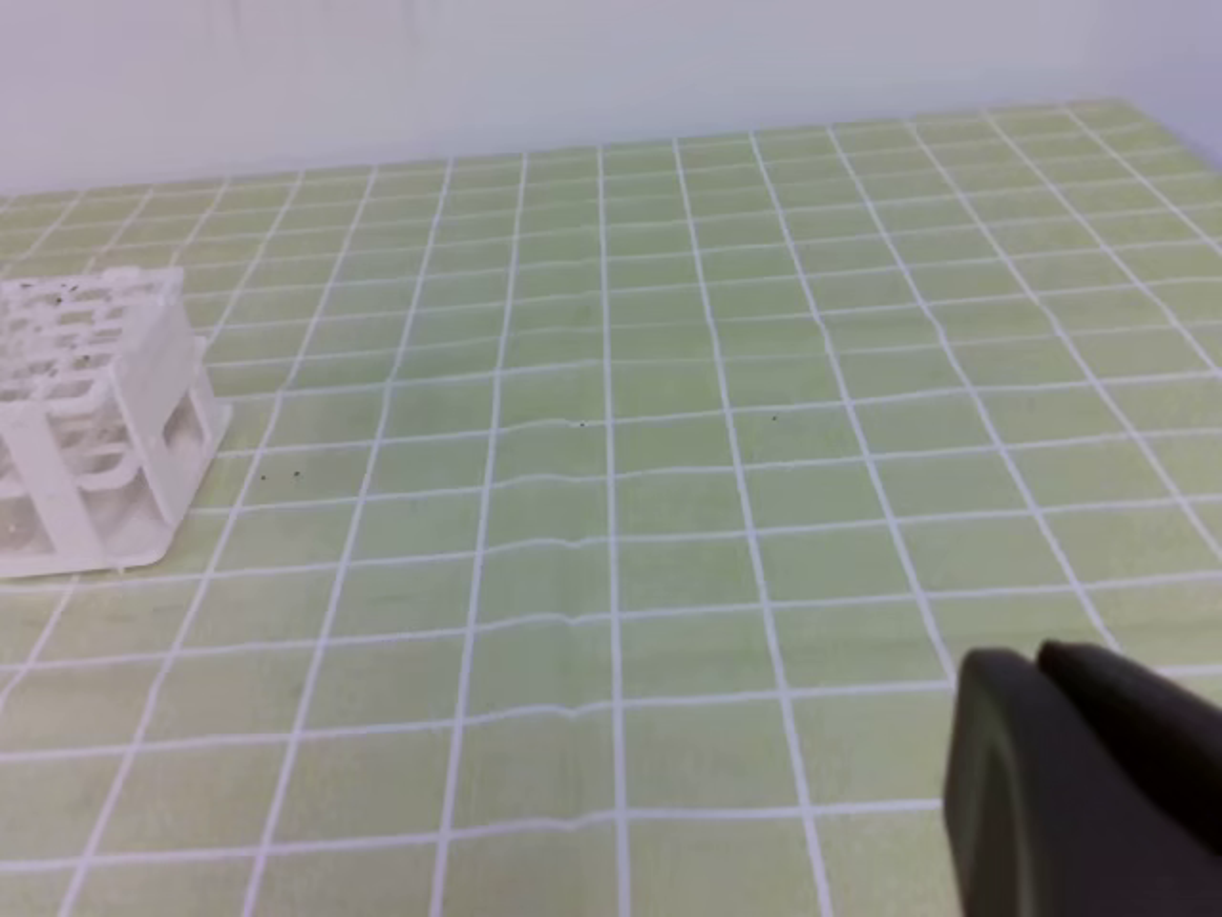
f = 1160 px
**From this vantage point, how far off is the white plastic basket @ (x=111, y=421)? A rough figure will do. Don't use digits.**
thirty-nine centimetres

